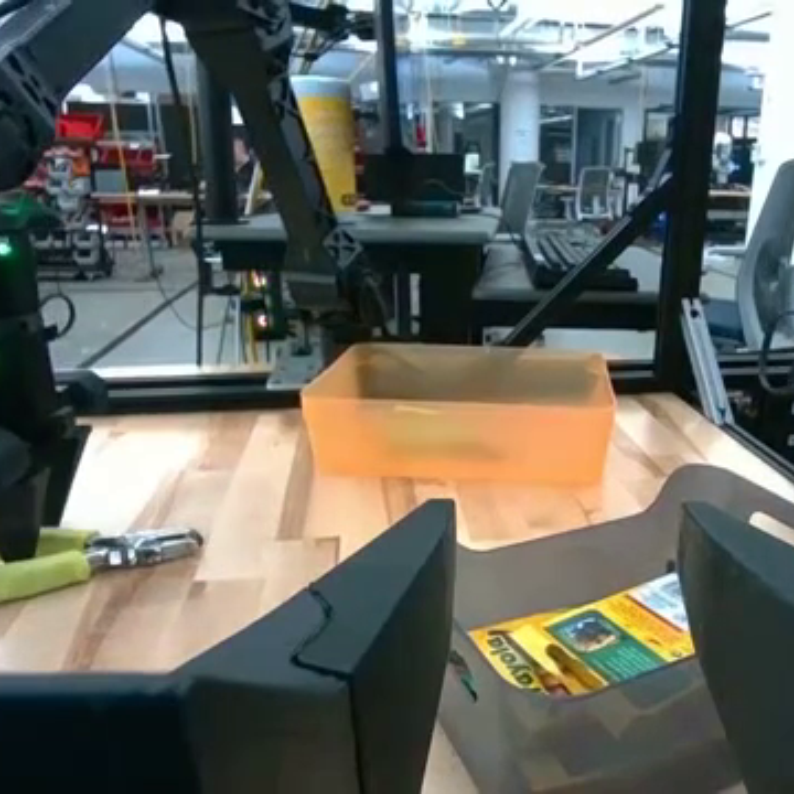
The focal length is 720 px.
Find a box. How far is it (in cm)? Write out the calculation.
Location: (431, 411)
Edges: (302, 406), (611, 419)
Size in pixels = sqrt((611 - 302)**2 + (419 - 406)**2) = 309 px
Real size ~ 24.2 cm
Distance from the camera = focal length * real size / size in pixels = 720 * 24.2 / 309 = 56.4 cm
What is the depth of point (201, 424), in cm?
68.4
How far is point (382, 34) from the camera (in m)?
1.09
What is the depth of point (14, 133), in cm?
37.1
